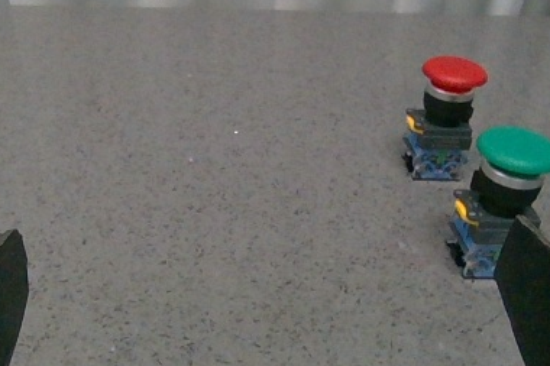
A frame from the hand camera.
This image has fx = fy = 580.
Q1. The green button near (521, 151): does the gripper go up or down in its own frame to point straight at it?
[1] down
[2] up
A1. [1]

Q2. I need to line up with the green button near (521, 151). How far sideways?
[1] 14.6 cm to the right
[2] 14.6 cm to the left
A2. [1]

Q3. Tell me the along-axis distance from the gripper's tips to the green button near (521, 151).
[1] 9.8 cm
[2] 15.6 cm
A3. [2]

